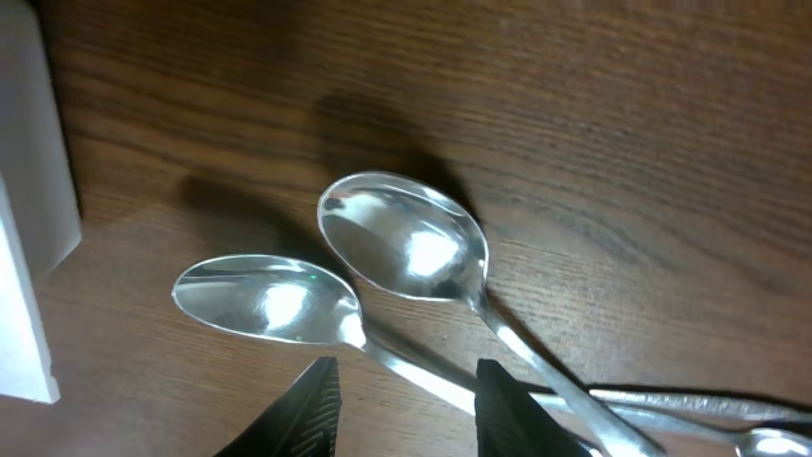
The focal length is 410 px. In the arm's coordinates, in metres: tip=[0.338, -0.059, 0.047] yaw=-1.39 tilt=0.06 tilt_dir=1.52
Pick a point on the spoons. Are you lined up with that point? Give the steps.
Spoons: at (406, 248)
Spot straight below the gripper: (411, 268)
Gap right in the picture ≈ -0.002 m
Gap up in the picture ≈ 0.007 m
Picture right, in the arm's axes = (cos(yaw), sin(yaw)) = (cos(-1.39), sin(-1.39)) = (0.180, -0.984)
Picture up, in the arm's axes = (-sin(yaw), cos(yaw)) = (0.984, 0.180)
Move = gap right * picture right + gap up * picture up = -0.002 * (0.180, -0.984) + 0.007 * (0.984, 0.180) = (0.007, 0.003) m
Target = tip + move = (0.338, -0.059) + (0.007, 0.003) = (0.345, -0.056) m
Length of the move = sqrt(0.007^2 + 0.003^2) = 0.008 m
Lined up (within 0.02 m)? 0.008 < 0.02, so yes
